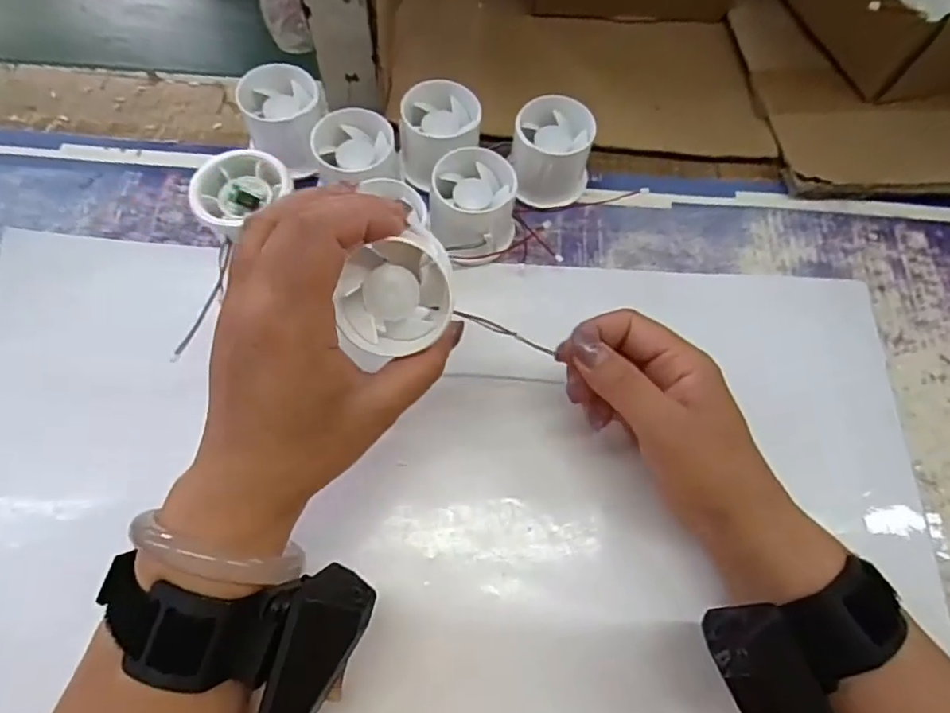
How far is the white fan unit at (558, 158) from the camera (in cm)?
38.0
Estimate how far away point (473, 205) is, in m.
0.34
